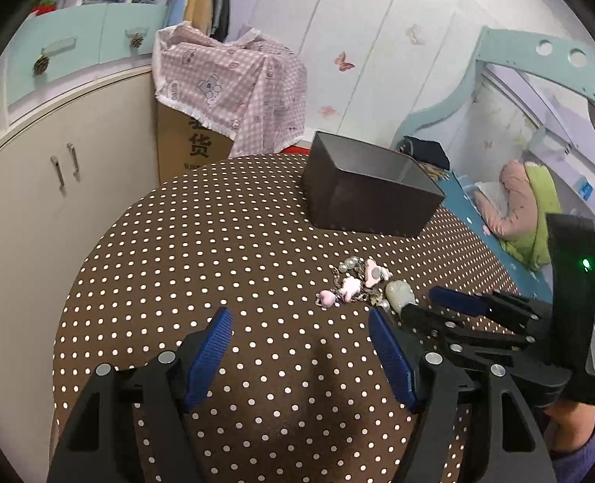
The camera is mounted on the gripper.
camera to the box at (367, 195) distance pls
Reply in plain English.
Along the camera's viewing axis, the box at (367, 195) is 8.5 in out.
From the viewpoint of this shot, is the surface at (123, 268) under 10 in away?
yes
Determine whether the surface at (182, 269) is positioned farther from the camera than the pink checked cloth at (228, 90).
no
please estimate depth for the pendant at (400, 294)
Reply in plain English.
In camera coordinates, the pendant at (400, 294) has a depth of 7.6 in.
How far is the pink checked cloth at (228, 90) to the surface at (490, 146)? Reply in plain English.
Going straight from the pink checked cloth at (228, 90) to the surface at (490, 146) covers 72.9 in.
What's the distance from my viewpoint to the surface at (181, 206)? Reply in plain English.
From where the picture was taken, the surface at (181, 206) is about 8.5 in away.
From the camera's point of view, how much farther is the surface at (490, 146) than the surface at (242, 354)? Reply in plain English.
The camera's distance to the surface at (490, 146) is greater than its distance to the surface at (242, 354) by 45.7 in.
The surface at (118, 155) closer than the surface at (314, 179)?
no
